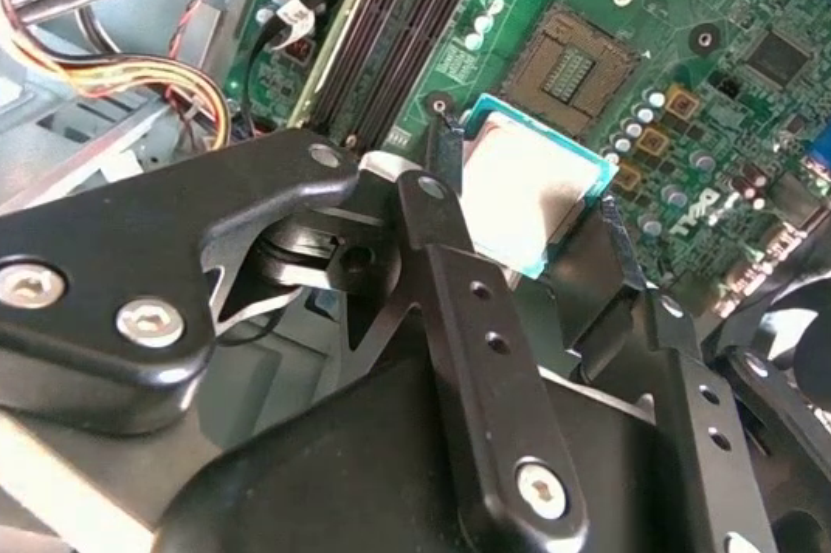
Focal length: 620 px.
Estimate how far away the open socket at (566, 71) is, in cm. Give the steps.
True size ≈ 4.0 cm
Edges: (527, 47), (611, 100)
Apparent size = √((611 − 527)² + (100 − 47)²) = 99 px
Distance = focal length × true size ÷ apparent size = 620 × 4.0 ÷ 99 = 25.1 cm
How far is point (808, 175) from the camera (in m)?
0.254
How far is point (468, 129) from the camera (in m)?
0.143
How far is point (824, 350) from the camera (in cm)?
19.3
